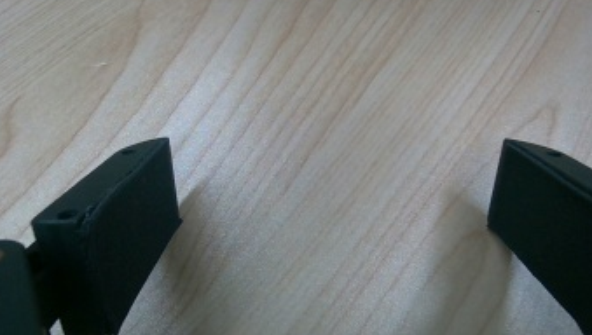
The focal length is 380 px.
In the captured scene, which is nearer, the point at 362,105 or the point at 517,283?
the point at 517,283

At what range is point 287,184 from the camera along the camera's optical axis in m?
0.105

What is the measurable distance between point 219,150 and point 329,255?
0.043 m

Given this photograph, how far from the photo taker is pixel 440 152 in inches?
4.26

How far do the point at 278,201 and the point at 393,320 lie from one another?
41mm

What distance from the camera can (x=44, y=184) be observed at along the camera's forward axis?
0.106 m

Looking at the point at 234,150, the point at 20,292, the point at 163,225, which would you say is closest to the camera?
the point at 20,292

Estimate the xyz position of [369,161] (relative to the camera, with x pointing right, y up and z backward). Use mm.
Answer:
(21, 2, -107)

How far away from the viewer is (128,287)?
71 mm

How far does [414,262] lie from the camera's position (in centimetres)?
9.6

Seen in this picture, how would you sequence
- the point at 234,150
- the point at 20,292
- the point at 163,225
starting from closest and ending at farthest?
the point at 20,292, the point at 163,225, the point at 234,150

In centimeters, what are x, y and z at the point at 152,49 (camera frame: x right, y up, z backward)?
(-4.7, 3.9, -12.5)

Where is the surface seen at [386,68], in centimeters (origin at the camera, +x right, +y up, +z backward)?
(2.9, 3.2, -12.0)

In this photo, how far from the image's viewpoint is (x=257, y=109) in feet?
0.377

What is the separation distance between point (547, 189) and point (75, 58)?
5.40 inches

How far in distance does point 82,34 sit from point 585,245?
0.150 m

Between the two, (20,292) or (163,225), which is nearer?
(20,292)

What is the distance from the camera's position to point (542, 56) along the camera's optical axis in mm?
122

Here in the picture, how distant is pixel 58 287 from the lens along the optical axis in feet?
0.206

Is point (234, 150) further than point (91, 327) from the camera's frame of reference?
Yes

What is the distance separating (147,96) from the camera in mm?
117

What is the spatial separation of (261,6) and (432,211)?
0.090 m

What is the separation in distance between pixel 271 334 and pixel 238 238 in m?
0.025
